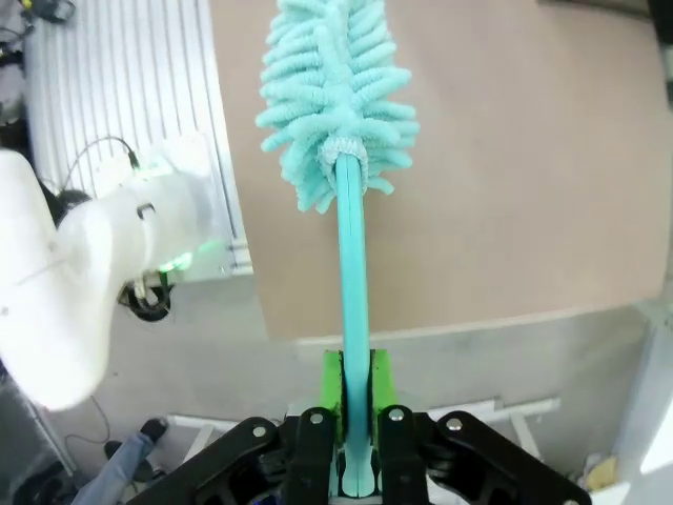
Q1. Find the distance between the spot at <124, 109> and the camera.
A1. Somewhere near 51 cm.

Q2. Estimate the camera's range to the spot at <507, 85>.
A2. Around 37 cm.

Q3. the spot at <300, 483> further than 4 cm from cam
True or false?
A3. true

